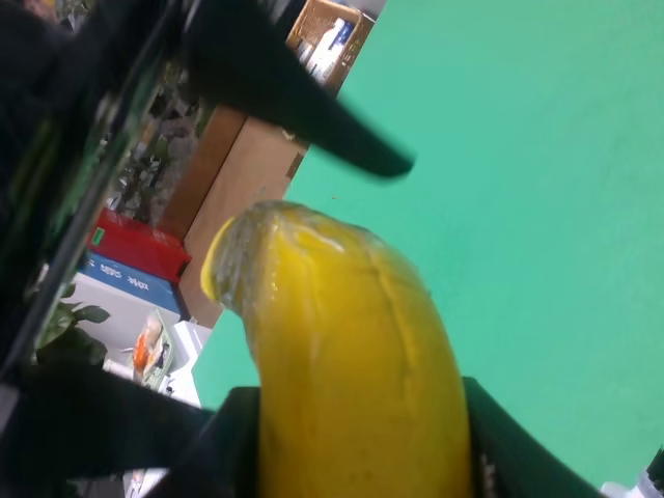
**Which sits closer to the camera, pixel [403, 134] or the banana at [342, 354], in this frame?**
The banana at [342, 354].

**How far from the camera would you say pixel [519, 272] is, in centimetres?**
About 37.3 cm.

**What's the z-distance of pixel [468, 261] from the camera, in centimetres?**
Looks like 41.3 cm.

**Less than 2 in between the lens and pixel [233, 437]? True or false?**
False

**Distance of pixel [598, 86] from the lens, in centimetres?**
Pixel [598, 86] sits about 38.1 cm away.

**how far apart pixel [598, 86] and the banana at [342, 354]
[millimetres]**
They're about 349 mm apart.

